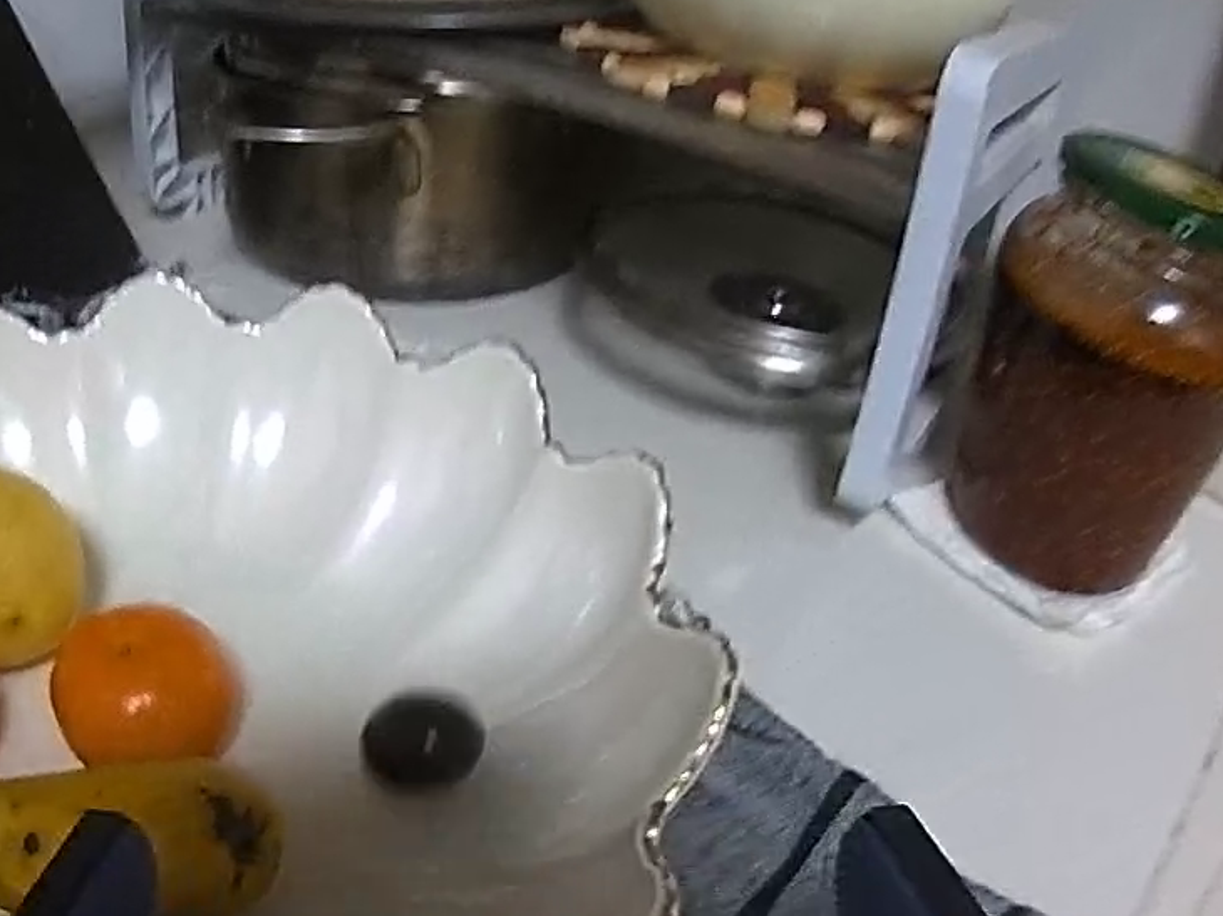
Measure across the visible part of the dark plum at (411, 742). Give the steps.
Real span ~ 3.2 cm
Edge pixels: (361, 742), (485, 742)
Span in pixels = 485 - 361 = 124 px
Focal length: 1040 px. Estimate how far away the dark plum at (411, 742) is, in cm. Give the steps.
Depth = focal length * real span / span in pixels = 1040 * 3.2 / 124 = 26.8 cm
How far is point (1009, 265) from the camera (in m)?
0.30
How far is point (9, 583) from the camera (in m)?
0.24
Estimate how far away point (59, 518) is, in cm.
26.1
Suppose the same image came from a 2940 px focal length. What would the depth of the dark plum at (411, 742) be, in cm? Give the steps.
Depth = focal length * real span / span in pixels = 2940 * 3.2 / 124 = 75.9 cm
